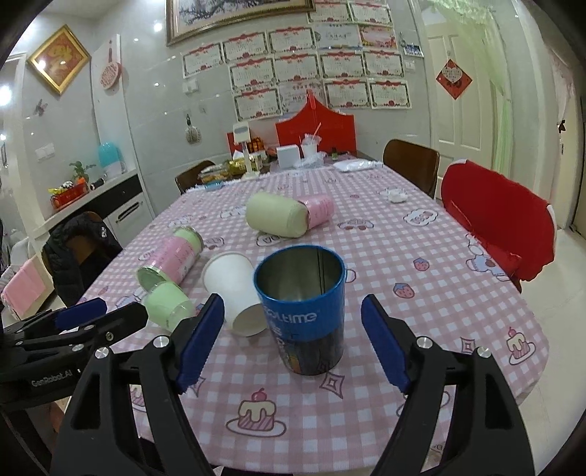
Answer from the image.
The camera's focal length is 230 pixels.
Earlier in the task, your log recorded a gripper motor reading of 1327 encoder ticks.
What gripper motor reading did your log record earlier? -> 1327 encoder ticks
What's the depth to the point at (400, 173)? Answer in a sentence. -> The point at (400, 173) appears at a camera distance of 88.3 cm.
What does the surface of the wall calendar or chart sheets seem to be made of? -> The sheets on the wall look like they are made of paper.
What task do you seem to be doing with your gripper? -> Picking up a cylindrical object
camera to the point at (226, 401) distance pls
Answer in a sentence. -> The distance between the lens and the point at (226, 401) is 17.3 cm.
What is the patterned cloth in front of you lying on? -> On the table
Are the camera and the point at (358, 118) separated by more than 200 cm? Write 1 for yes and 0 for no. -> 0
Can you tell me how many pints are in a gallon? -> There are 8 pints in a gallon.
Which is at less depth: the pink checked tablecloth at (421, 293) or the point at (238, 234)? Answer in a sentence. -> Measured from the camera, the closer of the pink checked tablecloth at (421, 293) and the point at (238, 234) is the pink checked tablecloth at (421, 293).
